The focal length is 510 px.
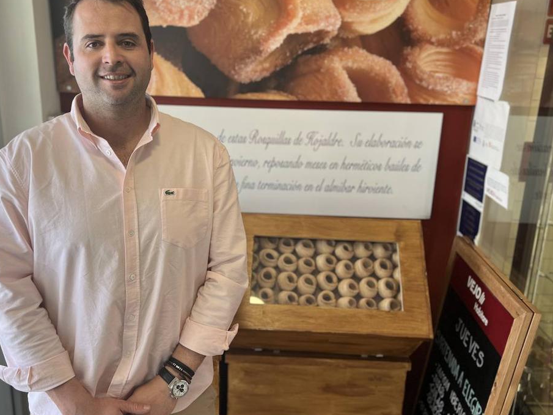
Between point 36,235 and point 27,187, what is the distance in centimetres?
12

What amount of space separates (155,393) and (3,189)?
2.05ft

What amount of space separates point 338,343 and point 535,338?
29.5 inches

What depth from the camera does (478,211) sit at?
81.7 inches

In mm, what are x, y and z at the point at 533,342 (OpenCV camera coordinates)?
(959, 503, 1961)

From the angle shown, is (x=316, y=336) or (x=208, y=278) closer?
(x=208, y=278)

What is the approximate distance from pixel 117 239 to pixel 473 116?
1.54 m

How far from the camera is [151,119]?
1.29 m

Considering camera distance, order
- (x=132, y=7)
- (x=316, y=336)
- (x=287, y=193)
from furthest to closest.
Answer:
(x=287, y=193)
(x=316, y=336)
(x=132, y=7)

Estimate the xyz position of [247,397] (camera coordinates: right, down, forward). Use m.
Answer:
(-0.11, 0.71, 1.93)

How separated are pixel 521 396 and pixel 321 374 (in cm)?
77

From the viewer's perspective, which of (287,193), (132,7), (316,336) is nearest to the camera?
(132,7)

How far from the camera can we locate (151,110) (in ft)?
4.31

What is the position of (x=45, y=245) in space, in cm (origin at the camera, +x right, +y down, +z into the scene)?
(-55, 9, 120)

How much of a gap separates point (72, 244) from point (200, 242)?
311 millimetres

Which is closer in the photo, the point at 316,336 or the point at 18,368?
the point at 18,368

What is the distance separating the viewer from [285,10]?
1.92 meters

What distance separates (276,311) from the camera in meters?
1.81

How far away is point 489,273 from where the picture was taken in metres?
1.72

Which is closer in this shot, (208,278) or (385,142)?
(208,278)

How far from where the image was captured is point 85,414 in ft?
4.09

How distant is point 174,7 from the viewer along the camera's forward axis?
6.25 feet

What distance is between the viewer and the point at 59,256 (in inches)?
47.4
